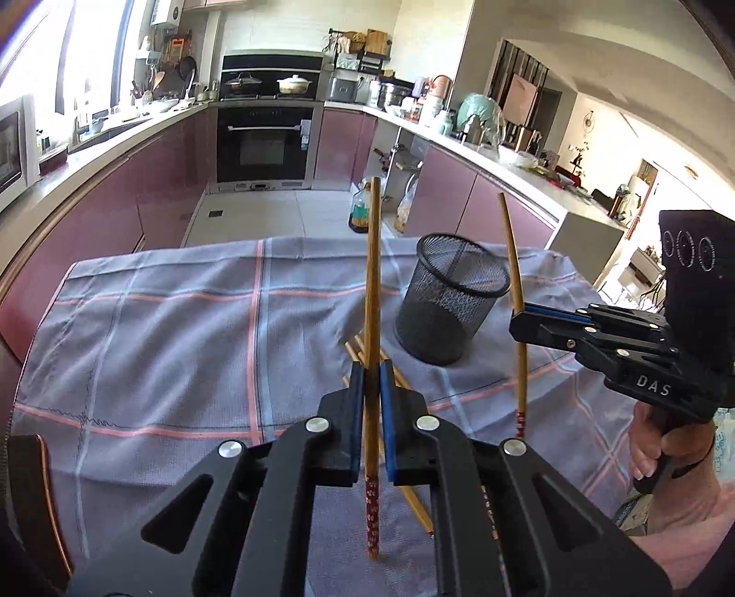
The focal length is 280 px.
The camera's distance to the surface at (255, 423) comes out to 177 mm.
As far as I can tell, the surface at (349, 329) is 263 mm from the camera.
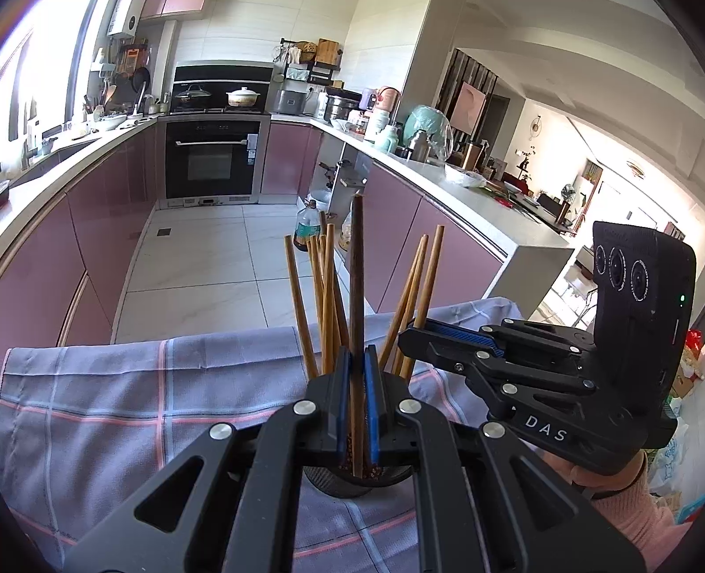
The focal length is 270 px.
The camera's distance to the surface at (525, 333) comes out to 154 mm.
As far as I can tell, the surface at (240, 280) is 1434 mm from the camera.
